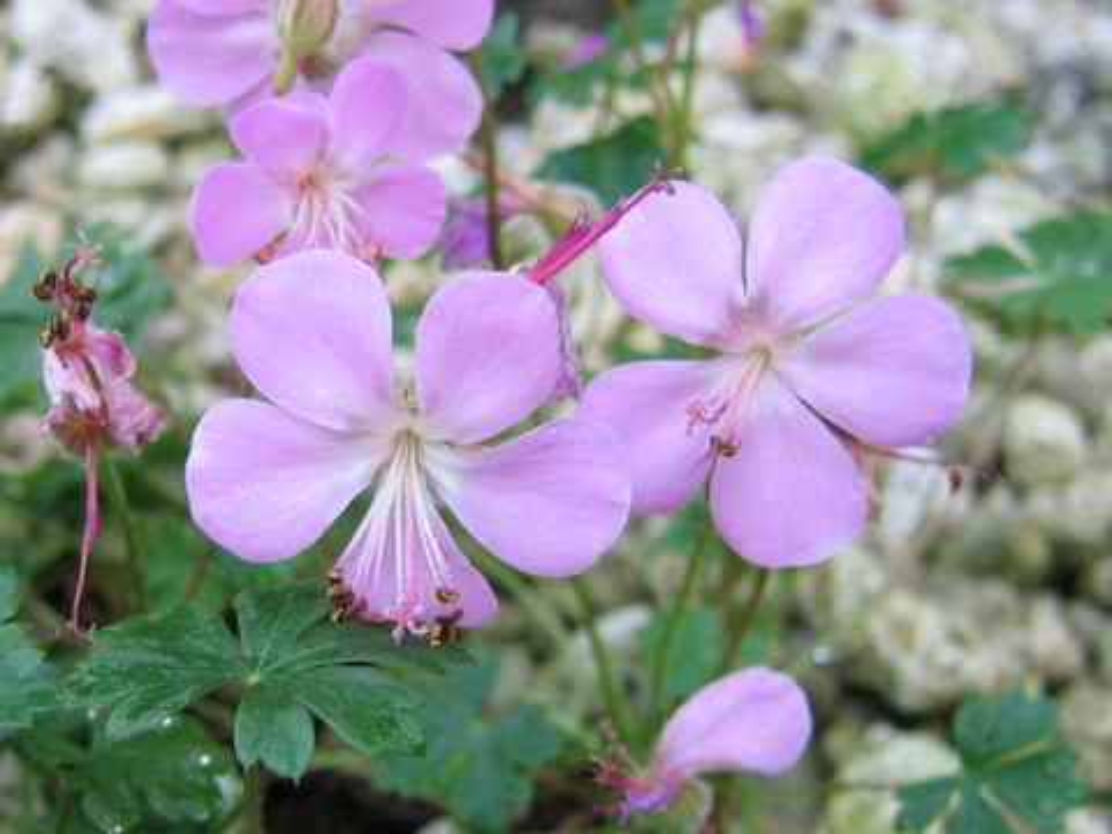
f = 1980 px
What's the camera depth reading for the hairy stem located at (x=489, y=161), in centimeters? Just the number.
14.2
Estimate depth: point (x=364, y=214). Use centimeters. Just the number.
12.9
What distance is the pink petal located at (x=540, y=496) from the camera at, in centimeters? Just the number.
11.4
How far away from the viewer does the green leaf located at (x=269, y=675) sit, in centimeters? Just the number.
11.8
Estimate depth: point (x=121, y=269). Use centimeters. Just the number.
16.7
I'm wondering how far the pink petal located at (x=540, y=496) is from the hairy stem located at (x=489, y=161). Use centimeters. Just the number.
3.6
